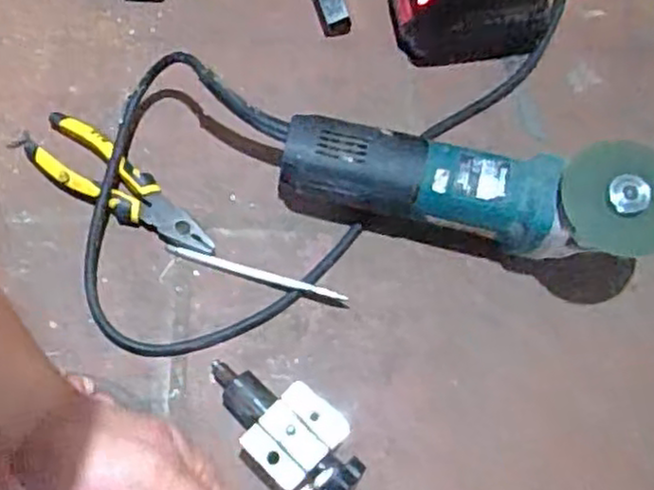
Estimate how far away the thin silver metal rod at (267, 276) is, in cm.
58.2
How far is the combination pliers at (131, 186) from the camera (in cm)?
59.4
